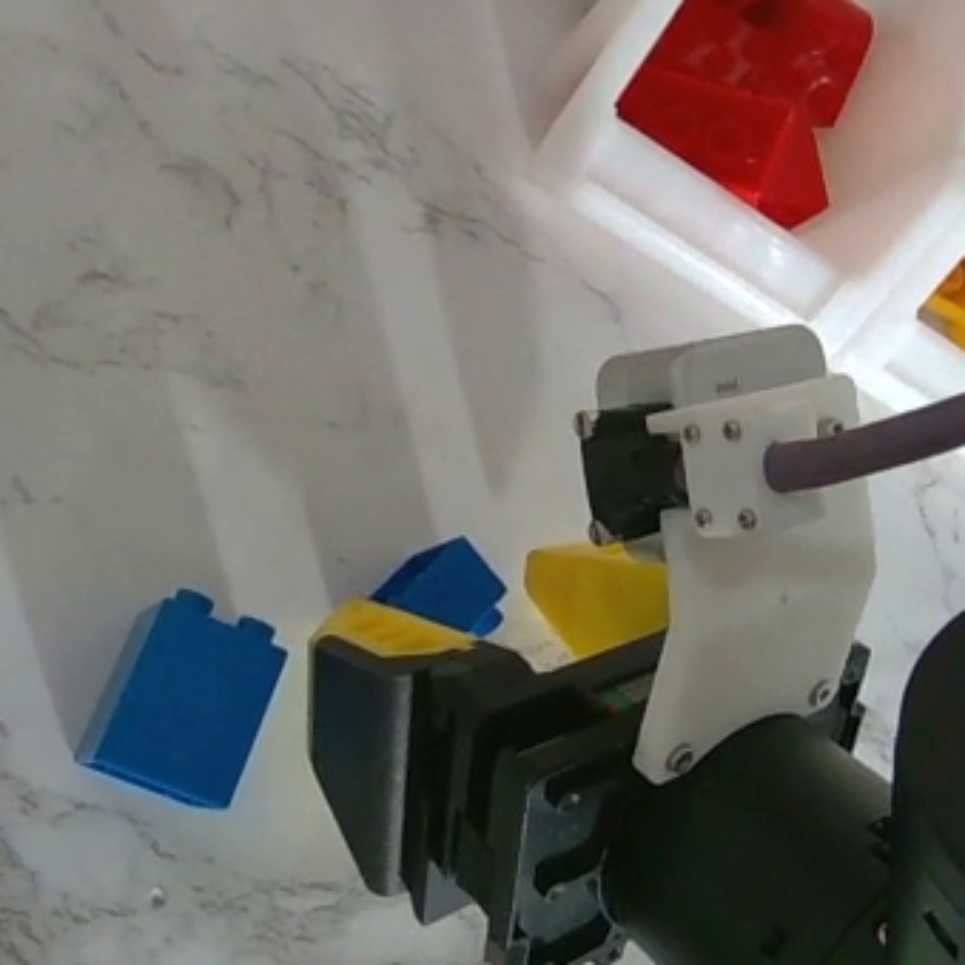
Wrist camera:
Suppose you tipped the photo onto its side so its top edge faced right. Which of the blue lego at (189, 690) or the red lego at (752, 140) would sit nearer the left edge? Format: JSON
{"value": "the blue lego"}
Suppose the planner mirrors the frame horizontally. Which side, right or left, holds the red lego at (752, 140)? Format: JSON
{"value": "left"}
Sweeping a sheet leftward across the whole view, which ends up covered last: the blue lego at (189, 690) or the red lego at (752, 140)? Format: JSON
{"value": "the blue lego"}
